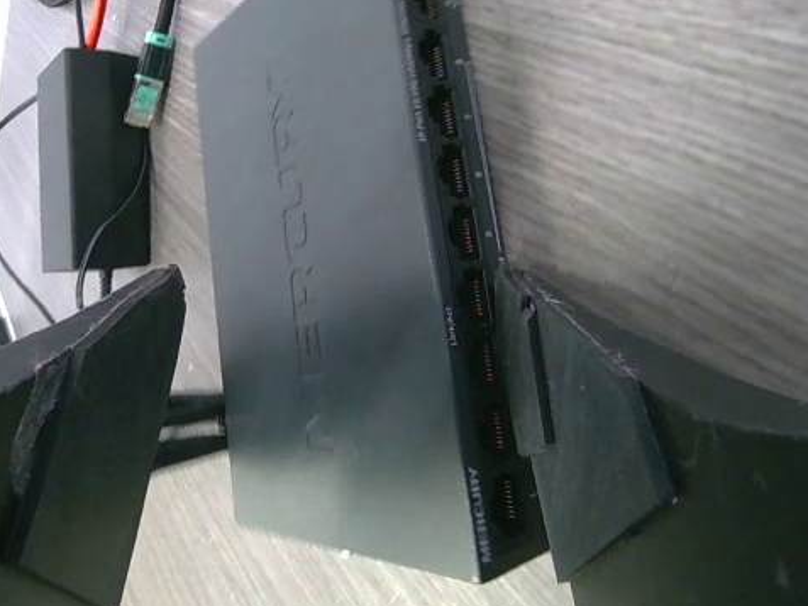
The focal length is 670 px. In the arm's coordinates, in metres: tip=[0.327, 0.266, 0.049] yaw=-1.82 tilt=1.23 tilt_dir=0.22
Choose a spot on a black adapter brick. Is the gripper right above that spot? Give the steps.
Black adapter brick: at (94, 154)
Spot straight below the gripper: (360, 289)
Gap right in the image ~ -0.193 m
Gap up in the image ~ 0.062 m
Image right, in the arm's axes = (cos(yaw), sin(yaw)) = (cos(-1.82), sin(-1.82)) = (-0.247, -0.969)
Image up, in the arm's axes = (-sin(yaw), cos(yaw)) = (0.969, -0.247)
Move = gap right * image right + gap up * image up = -0.193 * (-0.247, -0.969) + 0.062 * (0.969, -0.247) = (0.108, 0.172) m
Target = tip + move = (0.327, 0.266) + (0.108, 0.172) = (0.435, 0.438) m
Distance to move = sqrt(0.108**2 + 0.172**2) = 0.203 m
Lined up (within 0.02 m)? 0.203 >= 0.02, so no
